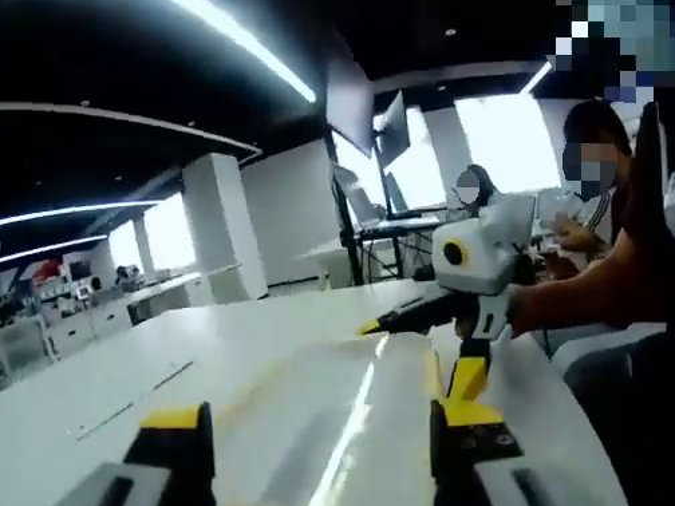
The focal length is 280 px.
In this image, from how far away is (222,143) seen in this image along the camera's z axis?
13.052 ft

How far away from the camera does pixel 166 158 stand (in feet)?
11.853

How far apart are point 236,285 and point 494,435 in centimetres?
417.6

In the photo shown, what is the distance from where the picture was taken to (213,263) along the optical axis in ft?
13.462

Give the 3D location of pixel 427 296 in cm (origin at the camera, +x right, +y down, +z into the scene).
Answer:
(9.8, 4.5, 29.0)

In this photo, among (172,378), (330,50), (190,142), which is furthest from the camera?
(190,142)

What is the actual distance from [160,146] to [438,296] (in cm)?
414.6

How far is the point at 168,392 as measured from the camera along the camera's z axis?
33.3cm

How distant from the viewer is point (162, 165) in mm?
3736

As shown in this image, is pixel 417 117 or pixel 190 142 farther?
pixel 417 117

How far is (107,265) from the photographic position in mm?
4972

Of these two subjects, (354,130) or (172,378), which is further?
(354,130)

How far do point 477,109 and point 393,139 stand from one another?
3781 millimetres

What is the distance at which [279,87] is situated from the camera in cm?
302.2

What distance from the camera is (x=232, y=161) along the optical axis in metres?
4.233

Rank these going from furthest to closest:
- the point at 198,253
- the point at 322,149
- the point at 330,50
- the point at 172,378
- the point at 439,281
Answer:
the point at 322,149 → the point at 198,253 → the point at 330,50 → the point at 172,378 → the point at 439,281

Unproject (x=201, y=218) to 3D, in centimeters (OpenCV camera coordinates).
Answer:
(-210.7, -56.4, 402.6)

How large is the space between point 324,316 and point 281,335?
10.7 centimetres

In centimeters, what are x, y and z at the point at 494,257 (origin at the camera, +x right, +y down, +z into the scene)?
(14.6, 0.2, 23.2)

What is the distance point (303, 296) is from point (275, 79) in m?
3.016

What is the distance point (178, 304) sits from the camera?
2614 millimetres

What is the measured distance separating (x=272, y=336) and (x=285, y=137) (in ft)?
15.483

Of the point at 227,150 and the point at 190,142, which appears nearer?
the point at 190,142
